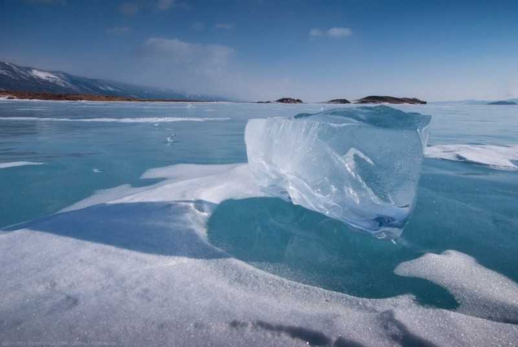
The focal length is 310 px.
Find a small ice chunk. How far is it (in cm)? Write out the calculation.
Pixel: (343, 163)
Opposite edges: (247, 149), (418, 175)
Span in the image = √((418 - 247)² + (175 - 149)²) = 173 px
Real span ≈ 42.0 cm
Distance = focal length × real span / span in the image = 310 × 42.0 / 173 = 75.3 cm
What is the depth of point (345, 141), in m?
0.78
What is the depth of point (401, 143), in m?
0.70
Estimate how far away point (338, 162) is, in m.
0.77
